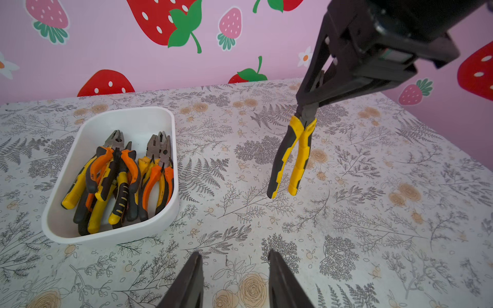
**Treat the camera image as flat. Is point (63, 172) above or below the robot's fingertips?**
above

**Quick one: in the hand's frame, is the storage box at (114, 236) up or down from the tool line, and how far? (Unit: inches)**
3.5 down

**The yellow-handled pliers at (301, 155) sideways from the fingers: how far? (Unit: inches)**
3.0 to the right

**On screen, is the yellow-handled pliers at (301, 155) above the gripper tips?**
yes

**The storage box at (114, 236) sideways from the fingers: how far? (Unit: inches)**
6.2 to the left

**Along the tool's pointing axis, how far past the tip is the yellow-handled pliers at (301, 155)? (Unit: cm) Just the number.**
13.3

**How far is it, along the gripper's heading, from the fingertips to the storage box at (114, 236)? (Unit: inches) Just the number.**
3.5

